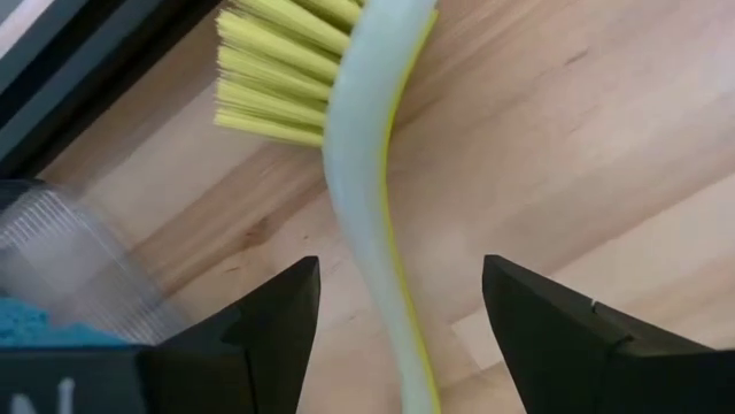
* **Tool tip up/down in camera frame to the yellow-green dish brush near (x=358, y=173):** up
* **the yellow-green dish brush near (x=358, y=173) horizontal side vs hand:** left
